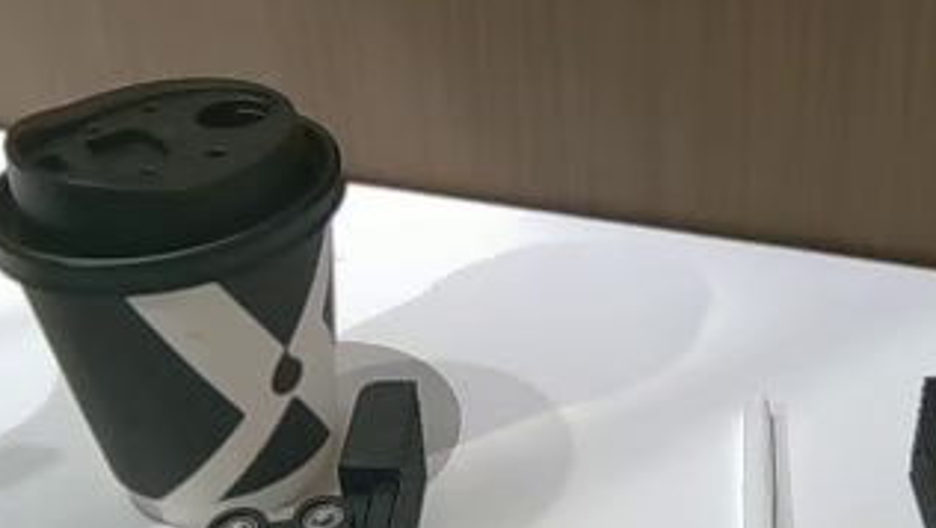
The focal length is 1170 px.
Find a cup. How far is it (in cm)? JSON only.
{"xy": [158, 215], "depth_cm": 27.5}
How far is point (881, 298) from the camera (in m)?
0.422
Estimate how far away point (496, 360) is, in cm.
39.6
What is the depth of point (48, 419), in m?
0.374
